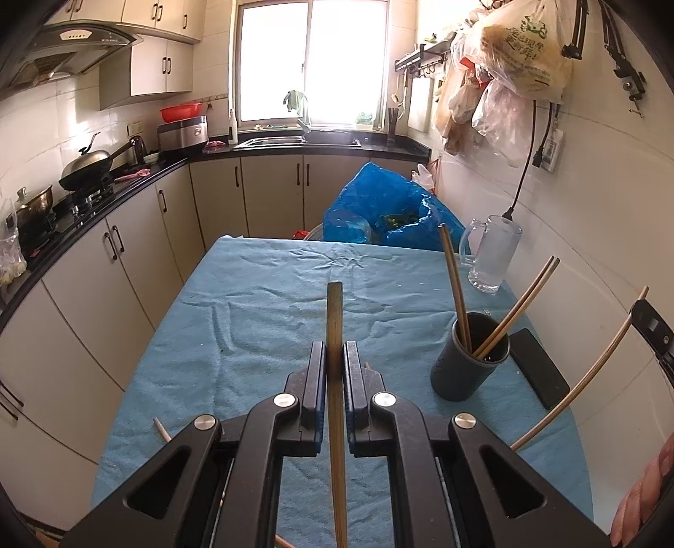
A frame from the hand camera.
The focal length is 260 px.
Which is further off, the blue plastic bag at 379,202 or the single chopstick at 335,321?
blue plastic bag
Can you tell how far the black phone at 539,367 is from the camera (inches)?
12.8
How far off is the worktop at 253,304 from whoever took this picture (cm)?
43.2
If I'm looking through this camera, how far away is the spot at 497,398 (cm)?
30.0
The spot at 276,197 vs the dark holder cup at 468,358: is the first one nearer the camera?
no
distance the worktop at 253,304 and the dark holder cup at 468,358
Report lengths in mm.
344
